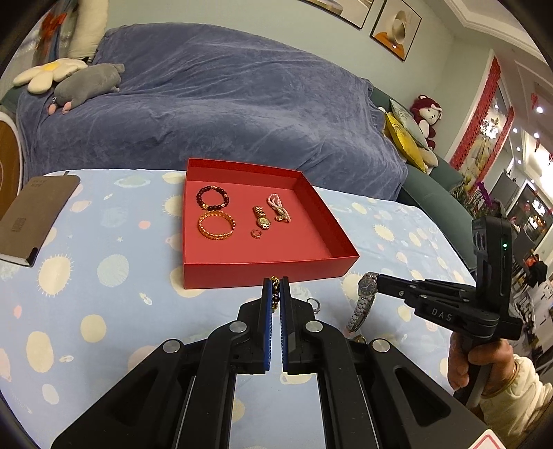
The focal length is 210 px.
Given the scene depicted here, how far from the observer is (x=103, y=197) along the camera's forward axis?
275mm

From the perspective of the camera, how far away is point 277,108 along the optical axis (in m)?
1.038

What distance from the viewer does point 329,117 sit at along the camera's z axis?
3.851 ft

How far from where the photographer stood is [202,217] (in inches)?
12.51

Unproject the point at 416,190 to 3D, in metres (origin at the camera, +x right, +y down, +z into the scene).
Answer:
(0.885, -0.266, 1.137)

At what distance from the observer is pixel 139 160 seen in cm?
67.7

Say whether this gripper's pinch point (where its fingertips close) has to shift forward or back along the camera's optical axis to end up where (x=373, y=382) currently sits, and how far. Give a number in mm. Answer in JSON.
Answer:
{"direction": "back", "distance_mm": 75}

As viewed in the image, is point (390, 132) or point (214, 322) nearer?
point (214, 322)

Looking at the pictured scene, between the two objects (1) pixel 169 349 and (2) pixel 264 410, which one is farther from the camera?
(2) pixel 264 410

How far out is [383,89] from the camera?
5.006ft

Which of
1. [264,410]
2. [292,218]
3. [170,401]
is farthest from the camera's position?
[292,218]

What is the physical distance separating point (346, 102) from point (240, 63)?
2.553ft

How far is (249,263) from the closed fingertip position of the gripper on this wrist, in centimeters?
10.1

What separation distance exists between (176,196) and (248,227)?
5.57 inches

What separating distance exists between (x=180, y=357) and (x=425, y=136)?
2614mm

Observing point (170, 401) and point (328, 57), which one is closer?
point (170, 401)

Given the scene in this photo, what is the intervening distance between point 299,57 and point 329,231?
1384mm

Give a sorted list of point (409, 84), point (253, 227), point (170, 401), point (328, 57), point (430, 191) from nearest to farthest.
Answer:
point (170, 401) < point (253, 227) < point (430, 191) < point (328, 57) < point (409, 84)

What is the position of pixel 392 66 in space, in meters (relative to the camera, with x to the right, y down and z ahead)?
(1.109, -1.599, 1.376)

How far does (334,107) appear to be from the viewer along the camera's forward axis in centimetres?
121.4

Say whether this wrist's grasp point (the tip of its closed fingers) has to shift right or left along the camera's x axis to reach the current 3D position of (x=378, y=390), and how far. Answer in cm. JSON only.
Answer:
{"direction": "right", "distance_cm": 3.3}

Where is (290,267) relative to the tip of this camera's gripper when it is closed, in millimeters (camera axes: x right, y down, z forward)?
(16, 7, 126)

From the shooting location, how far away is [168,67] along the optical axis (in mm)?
806

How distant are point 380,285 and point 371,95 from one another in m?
1.835

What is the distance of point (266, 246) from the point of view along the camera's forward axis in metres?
0.325

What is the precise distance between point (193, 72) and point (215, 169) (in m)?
0.926

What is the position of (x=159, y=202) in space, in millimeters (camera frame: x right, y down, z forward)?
(-195, -49, 315)
